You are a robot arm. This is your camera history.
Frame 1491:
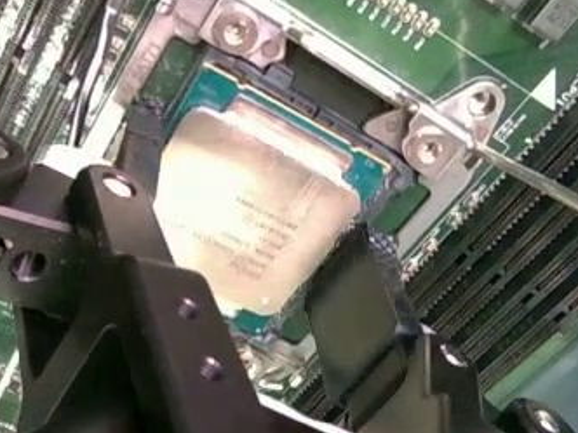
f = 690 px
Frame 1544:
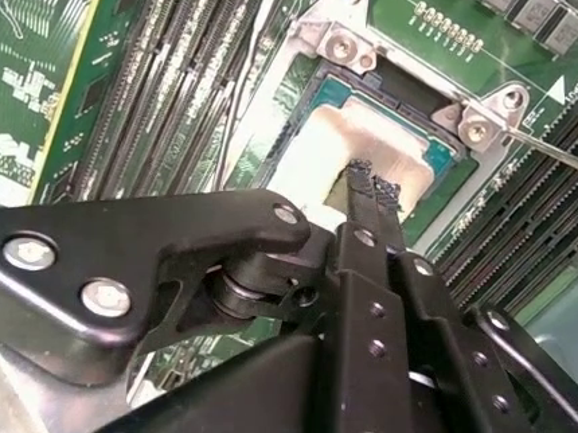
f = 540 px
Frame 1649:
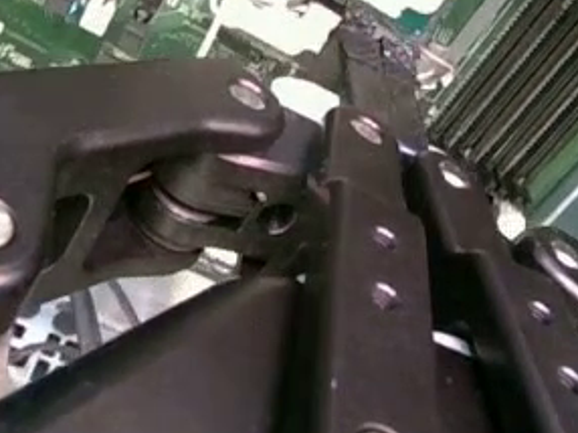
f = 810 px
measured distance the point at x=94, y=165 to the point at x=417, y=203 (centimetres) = 5.1
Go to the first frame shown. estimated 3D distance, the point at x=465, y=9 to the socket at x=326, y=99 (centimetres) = 3.1
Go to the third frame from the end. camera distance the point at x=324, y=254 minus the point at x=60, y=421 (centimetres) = 8.8
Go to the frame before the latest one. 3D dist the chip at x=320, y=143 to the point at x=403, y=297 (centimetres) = 6.2
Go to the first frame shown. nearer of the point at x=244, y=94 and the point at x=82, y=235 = point at x=82, y=235
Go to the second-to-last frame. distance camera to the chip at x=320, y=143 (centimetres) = 15.8
